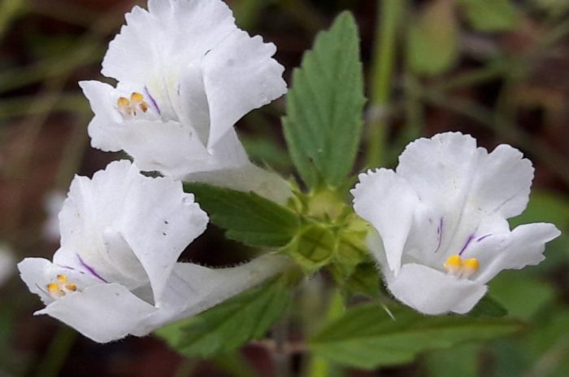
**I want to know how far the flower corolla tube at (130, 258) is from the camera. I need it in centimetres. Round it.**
10

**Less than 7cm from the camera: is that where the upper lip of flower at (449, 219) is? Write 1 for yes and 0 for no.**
0

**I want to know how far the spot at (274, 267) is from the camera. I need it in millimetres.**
119

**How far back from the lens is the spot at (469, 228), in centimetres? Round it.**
10

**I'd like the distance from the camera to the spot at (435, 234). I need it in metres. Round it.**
0.10

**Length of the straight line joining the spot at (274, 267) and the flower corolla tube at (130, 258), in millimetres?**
20

